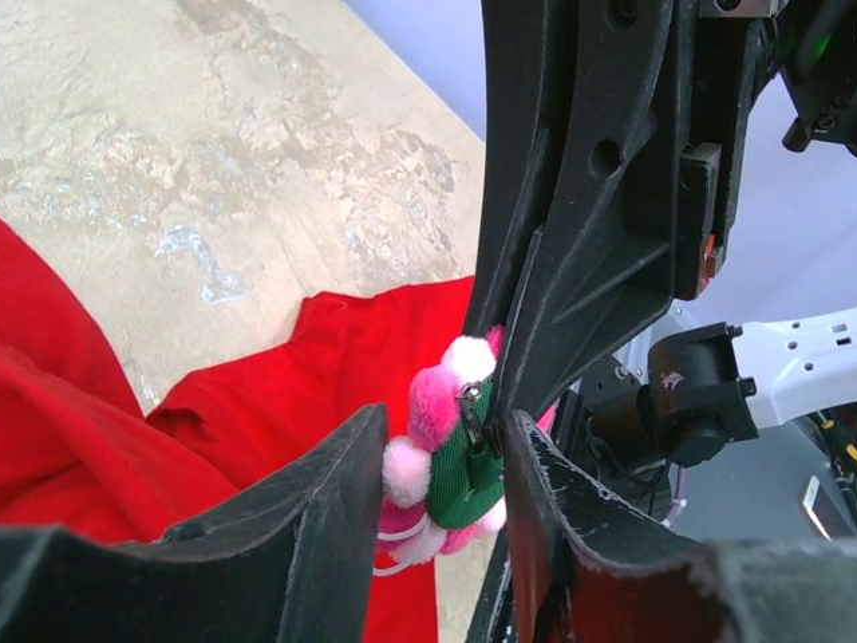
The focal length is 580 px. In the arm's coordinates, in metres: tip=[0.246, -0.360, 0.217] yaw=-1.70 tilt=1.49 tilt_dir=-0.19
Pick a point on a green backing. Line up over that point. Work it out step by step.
Green backing: pixel (457, 484)
Spot straight below the gripper: (444, 419)
Gap right in the picture ≈ 0.010 m
Gap up in the picture ≈ -0.013 m
Picture right, in the arm's axes = (cos(yaw), sin(yaw)) = (cos(-1.70), sin(-1.70)) = (-0.129, -0.992)
Picture up, in the arm's axes = (-sin(yaw), cos(yaw)) = (0.992, -0.129)
Move = gap right · picture right + gap up · picture up = 0.010 · (-0.129, -0.992) + (-0.013) · (0.992, -0.129) = (-0.014, -0.008) m
Target = tip + move = (0.246, -0.360) + (-0.014, -0.008) = (0.232, -0.368) m
Length of the move = √((-0.014)² + (-0.008)²) = 0.016 m
Lined up to begin with (within 0.02 m)? 0.016 < 0.02, so yes
